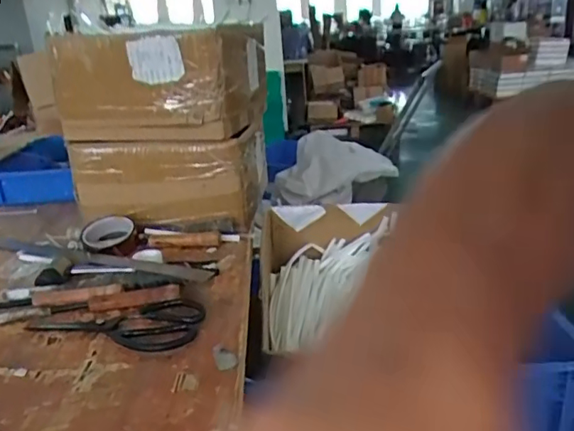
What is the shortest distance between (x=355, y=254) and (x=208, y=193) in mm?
322

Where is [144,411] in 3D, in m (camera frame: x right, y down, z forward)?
(-0.144, 0.198, 0.547)

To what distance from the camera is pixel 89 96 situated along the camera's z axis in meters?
1.041

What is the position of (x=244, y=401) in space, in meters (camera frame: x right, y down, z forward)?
(-0.044, 0.189, 0.551)

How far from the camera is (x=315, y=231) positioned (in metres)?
1.096

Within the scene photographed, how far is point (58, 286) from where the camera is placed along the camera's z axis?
2.682ft

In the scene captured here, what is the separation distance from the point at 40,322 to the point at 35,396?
181 millimetres

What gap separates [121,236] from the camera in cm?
101.0

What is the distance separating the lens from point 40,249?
0.991m

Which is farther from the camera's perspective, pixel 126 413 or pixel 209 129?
pixel 209 129

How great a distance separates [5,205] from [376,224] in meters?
0.934

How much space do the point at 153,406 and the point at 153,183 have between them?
23.78 inches

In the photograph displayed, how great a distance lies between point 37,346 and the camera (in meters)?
0.691

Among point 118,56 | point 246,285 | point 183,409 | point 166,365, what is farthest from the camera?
point 118,56

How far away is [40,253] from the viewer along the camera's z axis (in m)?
0.975

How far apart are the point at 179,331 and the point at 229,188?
1.409ft

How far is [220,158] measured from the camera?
103.4 centimetres

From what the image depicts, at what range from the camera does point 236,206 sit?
3.572 ft

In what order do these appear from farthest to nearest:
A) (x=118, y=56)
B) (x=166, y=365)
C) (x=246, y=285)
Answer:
(x=118, y=56) → (x=246, y=285) → (x=166, y=365)

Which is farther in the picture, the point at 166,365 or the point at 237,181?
the point at 237,181

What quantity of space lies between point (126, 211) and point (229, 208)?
215mm

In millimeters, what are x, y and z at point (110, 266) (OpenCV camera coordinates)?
(-285, 82, 872)
